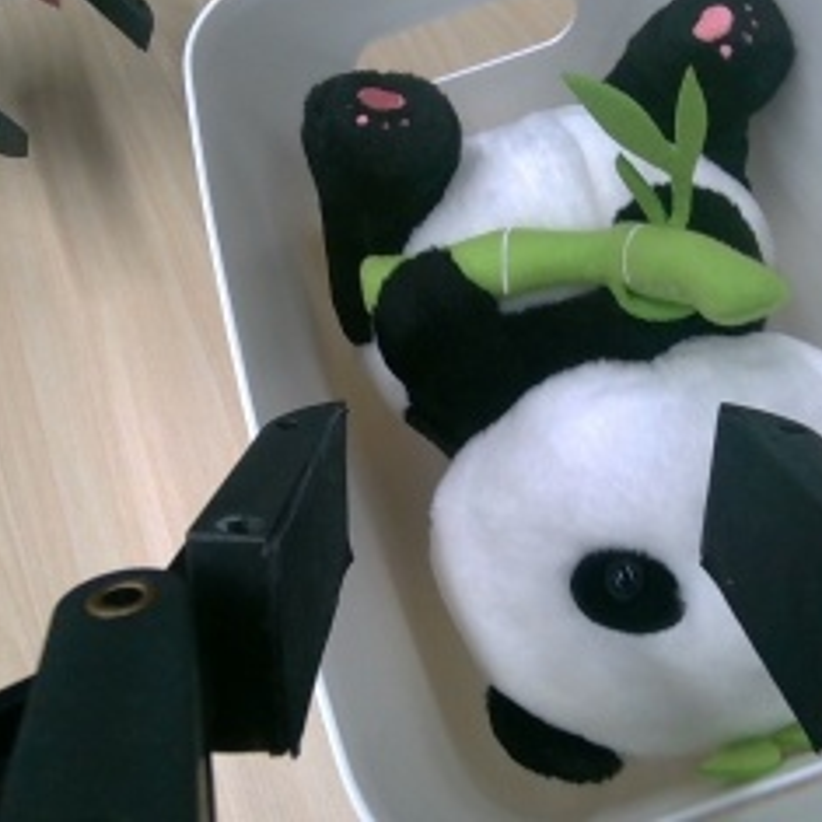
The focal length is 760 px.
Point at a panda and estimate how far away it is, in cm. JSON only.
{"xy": [606, 641], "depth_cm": 19.1}
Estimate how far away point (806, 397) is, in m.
0.202
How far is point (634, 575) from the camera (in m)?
0.188
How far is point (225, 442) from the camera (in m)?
0.332
